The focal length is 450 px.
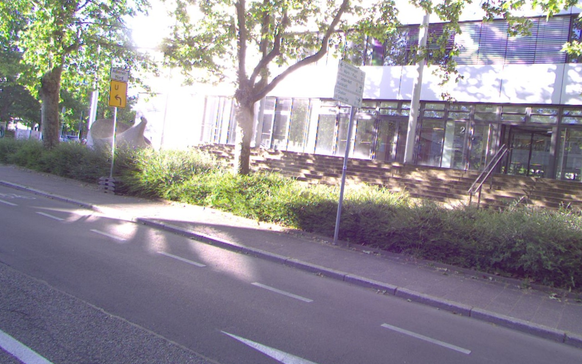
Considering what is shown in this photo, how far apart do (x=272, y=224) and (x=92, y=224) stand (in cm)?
367

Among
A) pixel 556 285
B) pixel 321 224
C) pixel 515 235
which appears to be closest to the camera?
pixel 556 285

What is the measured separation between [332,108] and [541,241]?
65.1 feet

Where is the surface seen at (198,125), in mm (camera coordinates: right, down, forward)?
(-6193, -3705, 31475)

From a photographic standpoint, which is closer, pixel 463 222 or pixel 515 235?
pixel 515 235

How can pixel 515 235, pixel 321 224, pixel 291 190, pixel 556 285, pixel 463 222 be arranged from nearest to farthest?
pixel 556 285 → pixel 515 235 → pixel 463 222 → pixel 321 224 → pixel 291 190

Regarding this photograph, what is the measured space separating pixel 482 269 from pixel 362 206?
9.58ft

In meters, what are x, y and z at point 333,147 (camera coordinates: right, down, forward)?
(2.53, -1.99, 26.64)

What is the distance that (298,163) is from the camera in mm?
19905

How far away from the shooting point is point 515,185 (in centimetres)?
1468

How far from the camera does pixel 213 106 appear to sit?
32157 millimetres

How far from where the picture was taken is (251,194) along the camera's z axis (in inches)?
445

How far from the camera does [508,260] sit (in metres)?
7.45

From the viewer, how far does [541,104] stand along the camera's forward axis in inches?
724

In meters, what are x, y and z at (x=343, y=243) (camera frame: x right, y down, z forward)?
(1.10, 1.23, 9.29)

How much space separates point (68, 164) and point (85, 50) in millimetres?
7907

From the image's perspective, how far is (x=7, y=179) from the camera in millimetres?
14998

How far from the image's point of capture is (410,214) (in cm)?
938

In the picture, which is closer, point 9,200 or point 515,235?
point 515,235

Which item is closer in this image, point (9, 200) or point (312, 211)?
point (312, 211)

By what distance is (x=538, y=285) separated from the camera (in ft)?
23.0

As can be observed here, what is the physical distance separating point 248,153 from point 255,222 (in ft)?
6.97

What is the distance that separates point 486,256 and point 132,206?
8.31 metres
